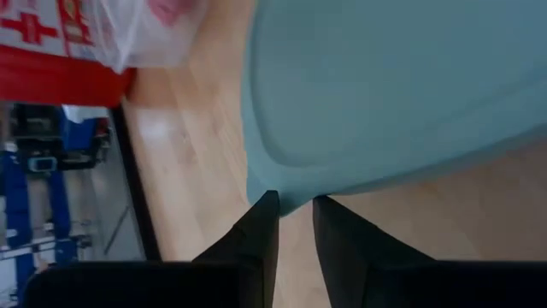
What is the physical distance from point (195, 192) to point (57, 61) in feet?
0.826

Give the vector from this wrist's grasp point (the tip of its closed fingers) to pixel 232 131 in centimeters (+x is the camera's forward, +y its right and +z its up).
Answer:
(12.4, -4.7, 4.0)

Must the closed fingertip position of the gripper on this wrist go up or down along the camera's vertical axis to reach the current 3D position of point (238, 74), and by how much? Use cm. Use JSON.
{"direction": "up", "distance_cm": 8.5}

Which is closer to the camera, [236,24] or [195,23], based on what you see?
[236,24]

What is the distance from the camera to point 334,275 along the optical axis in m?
0.086

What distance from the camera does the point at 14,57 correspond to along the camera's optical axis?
315 mm

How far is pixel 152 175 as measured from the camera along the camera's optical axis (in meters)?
0.375

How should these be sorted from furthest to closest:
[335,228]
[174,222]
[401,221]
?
[174,222] > [401,221] > [335,228]

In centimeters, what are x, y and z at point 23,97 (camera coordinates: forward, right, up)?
(33.3, -30.6, 7.1)

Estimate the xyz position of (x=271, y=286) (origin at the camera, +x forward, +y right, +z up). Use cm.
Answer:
(7.2, -0.1, -3.4)

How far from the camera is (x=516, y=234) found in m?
0.103

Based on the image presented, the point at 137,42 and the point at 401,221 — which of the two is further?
the point at 137,42

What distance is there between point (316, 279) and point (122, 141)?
1.309 ft

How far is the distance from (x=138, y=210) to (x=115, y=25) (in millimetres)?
245

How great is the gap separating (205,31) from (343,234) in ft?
0.801

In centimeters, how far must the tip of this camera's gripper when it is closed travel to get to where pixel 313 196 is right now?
0.8

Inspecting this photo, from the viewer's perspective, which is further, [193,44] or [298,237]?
[193,44]

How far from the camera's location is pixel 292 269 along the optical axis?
18.8 centimetres

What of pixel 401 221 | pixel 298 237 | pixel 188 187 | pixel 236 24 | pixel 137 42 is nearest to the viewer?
pixel 401 221

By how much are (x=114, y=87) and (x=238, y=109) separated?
26.4cm

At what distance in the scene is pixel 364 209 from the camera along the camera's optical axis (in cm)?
14.8

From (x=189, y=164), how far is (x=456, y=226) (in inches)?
9.63

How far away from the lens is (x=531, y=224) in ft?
0.326

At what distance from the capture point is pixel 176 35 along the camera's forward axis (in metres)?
0.264

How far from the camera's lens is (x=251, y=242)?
0.217 feet

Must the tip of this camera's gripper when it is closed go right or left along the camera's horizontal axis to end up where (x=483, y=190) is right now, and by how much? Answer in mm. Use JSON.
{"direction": "right", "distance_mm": 73}

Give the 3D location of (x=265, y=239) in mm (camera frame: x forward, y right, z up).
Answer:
(68, -2, -20)
